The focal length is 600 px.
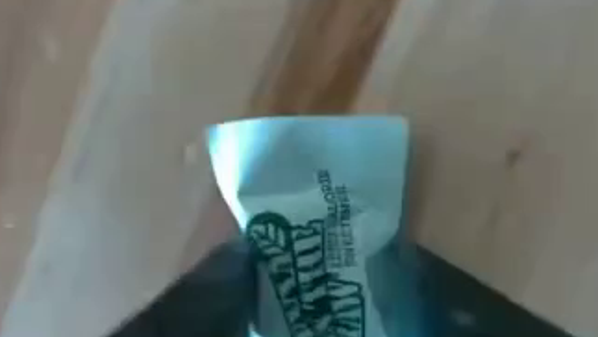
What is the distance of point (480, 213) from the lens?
99 millimetres

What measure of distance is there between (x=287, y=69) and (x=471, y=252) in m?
0.043

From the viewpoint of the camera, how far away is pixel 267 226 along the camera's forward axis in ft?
0.286

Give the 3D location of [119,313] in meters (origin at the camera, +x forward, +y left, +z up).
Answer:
(0.097, 0.030, -0.024)

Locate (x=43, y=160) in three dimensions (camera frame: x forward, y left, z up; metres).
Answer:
(0.090, 0.039, 0.001)

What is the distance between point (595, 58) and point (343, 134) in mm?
41

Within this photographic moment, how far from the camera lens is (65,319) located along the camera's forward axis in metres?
0.096

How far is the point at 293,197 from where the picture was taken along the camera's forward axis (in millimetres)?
86

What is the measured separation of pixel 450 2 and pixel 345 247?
3.9 centimetres

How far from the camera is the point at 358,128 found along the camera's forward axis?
0.090 meters

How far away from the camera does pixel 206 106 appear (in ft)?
0.295

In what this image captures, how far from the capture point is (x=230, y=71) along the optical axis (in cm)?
8.9

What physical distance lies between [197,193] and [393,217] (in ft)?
0.100

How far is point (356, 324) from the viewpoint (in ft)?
0.305

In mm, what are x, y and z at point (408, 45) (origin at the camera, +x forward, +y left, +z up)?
(91, -16, 18)

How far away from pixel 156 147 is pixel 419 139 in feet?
0.134

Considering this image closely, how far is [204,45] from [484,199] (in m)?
0.051

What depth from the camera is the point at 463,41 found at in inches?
3.60
